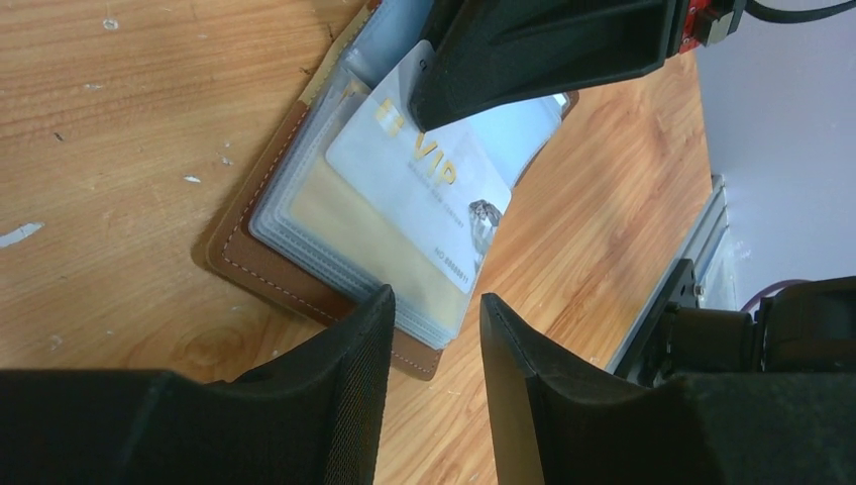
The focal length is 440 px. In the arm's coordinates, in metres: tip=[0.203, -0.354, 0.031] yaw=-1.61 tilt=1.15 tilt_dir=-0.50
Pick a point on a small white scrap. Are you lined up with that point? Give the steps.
Small white scrap: at (25, 231)
Going straight down, the gripper lands at: (410, 299)
Gap right in the image ≈ -0.104 m
Gap up in the image ≈ 0.015 m
Image right, in the arm's axes = (cos(yaw), sin(yaw)) = (cos(-1.61), sin(-1.61)) = (-0.039, -0.999)
Image up, in the arm's axes = (-sin(yaw), cos(yaw)) = (0.999, -0.039)
Move = gap right × image right + gap up × image up = -0.104 × (-0.039, -0.999) + 0.015 × (0.999, -0.039) = (0.019, 0.103) m
Target = tip + move = (0.203, -0.354) + (0.019, 0.103) = (0.222, -0.251) m
Length of the move = √(0.019² + 0.103²) = 0.105 m
Lined up (within 0.02 m)? 0.105 ≥ 0.02, so no
